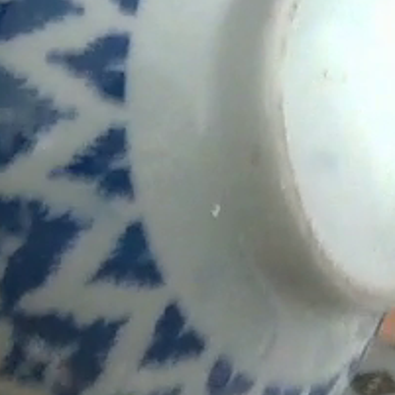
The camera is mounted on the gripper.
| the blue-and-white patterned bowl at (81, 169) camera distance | 3 inches |
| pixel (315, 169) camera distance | 4 inches |
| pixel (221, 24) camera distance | 4 inches |
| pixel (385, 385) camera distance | 7 inches |
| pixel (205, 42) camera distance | 4 inches |
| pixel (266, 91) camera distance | 4 inches |
